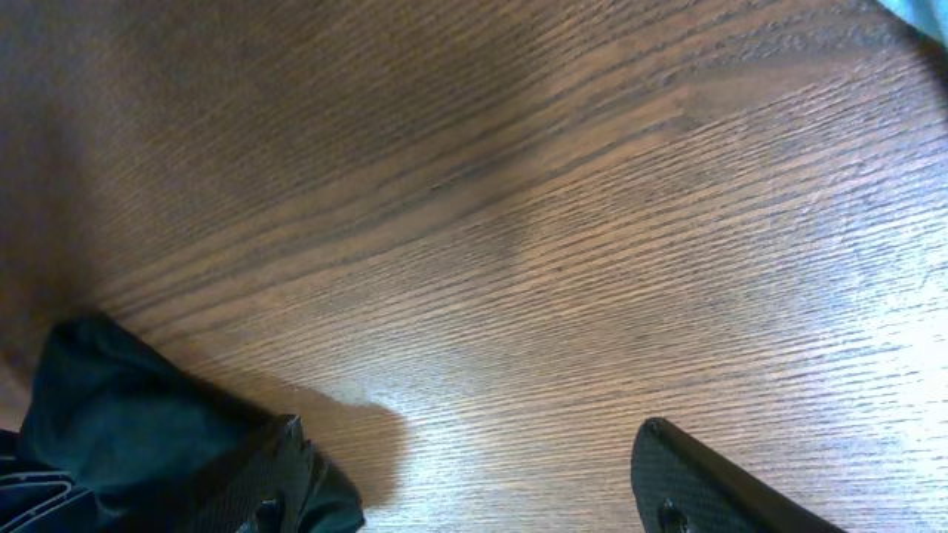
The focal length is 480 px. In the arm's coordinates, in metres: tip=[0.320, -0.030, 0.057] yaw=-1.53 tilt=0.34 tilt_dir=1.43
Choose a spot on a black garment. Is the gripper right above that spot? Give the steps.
Black garment: pixel (102, 422)
Going straight down, the gripper lands at: (539, 303)
Error right in the picture ~ -0.207 m
Error up in the picture ~ -0.090 m
Picture right, in the arm's axes = (cos(yaw), sin(yaw)) = (cos(-1.53), sin(-1.53)) = (0.041, -0.999)
Picture up, in the arm's axes = (-sin(yaw), cos(yaw)) = (0.999, 0.041)
Move = error right * picture right + error up * picture up = -0.207 * (0.041, -0.999) + (-0.090) * (0.999, 0.041) = (-0.098, 0.203) m
Target = tip + move = (0.320, -0.030) + (-0.098, 0.203) = (0.222, 0.173) m
Length of the move = sqrt((-0.098)**2 + 0.203**2) = 0.225 m
Lined up (within 0.02 m)? 0.225 >= 0.02, so no
